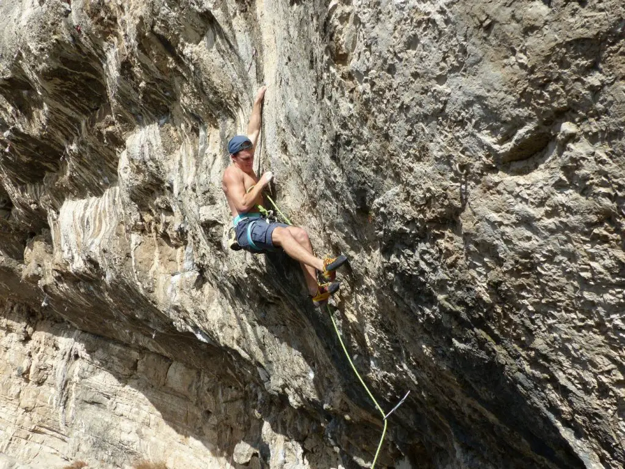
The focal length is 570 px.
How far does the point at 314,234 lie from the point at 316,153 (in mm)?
713

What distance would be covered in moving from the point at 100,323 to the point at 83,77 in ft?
15.7

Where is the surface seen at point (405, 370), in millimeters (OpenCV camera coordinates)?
(696, 1016, 4273)

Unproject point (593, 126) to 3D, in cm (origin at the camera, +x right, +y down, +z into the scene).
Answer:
(122, -47, 249)

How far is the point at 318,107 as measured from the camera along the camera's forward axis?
3.82m

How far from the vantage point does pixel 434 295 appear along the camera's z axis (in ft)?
11.5

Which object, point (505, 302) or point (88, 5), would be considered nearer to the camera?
point (505, 302)

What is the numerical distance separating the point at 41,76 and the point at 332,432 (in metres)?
5.24

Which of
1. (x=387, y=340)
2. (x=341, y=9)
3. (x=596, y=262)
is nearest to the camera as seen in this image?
(x=596, y=262)

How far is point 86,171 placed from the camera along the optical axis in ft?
25.7

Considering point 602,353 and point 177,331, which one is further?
point 177,331

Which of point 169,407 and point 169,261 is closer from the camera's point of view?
point 169,261

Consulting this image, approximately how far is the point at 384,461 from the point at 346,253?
258 cm

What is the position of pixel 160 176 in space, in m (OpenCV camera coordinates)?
(-1.65, -0.62, 6.19)

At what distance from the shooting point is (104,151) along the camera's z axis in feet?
23.7

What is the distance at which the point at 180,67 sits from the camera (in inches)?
210

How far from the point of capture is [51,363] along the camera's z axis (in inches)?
455

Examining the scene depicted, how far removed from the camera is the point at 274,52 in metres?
4.43

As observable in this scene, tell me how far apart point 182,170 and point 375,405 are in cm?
300

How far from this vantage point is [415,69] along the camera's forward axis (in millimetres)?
3010

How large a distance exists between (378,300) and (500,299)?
3.75 feet

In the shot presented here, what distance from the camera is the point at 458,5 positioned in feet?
8.93

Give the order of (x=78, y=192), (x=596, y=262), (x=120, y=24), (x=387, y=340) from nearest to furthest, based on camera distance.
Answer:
1. (x=596, y=262)
2. (x=387, y=340)
3. (x=120, y=24)
4. (x=78, y=192)
